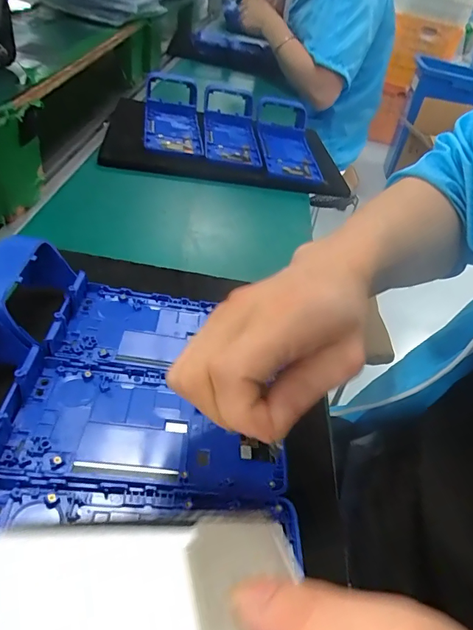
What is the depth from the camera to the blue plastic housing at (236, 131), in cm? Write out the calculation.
Edge pixels: (231, 86), (232, 164)
Actual size across the line of sight ≈ 12.0 cm
Size in the image = √((232 − 231)² + (164 − 86)²) = 78 px
Focal length ≈ 430 px
Distance from the camera = focal length × actual size / size in the image = 430 × 12.0 / 78 = 66.2 cm
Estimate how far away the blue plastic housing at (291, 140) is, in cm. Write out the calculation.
Edge pixels: (274, 97), (297, 182)
Actual size across the line of sight ≈ 13.7 cm
Size in the image = √((297 − 274)² + (182 − 97)²) = 88 px
Distance from the camera = focal length × actual size / size in the image = 430 × 13.7 / 88 = 66.9 cm
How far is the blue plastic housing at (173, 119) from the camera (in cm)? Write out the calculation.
Edge pixels: (173, 74), (173, 153)
Actual size across the line of sight ≈ 12.0 cm
Size in the image = 153 − 74 = 79 px
Distance from the camera = focal length × actual size / size in the image = 430 × 12.0 / 79 = 65.3 cm
